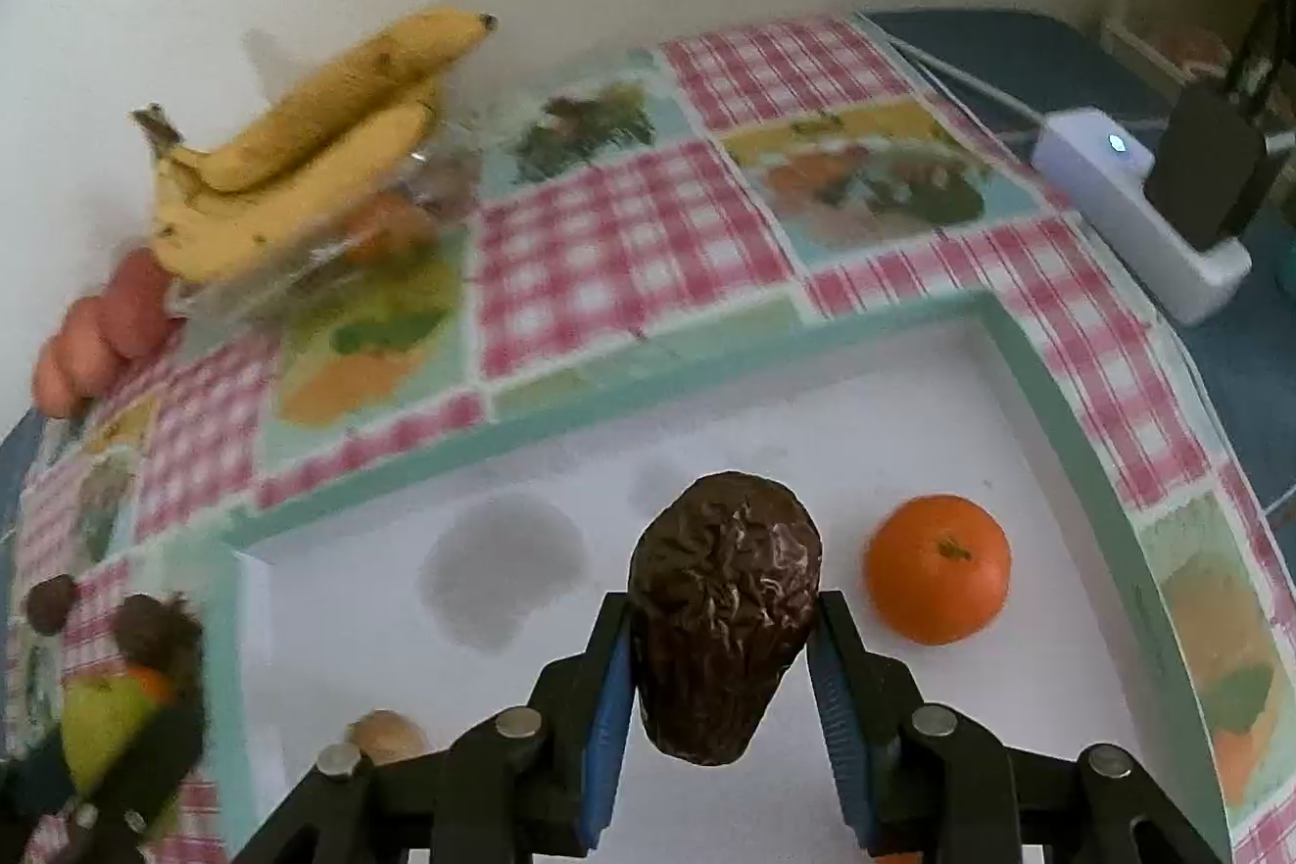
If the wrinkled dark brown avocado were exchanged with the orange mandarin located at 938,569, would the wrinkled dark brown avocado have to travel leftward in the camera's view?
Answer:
no
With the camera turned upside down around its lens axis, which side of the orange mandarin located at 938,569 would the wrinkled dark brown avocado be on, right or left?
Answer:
right
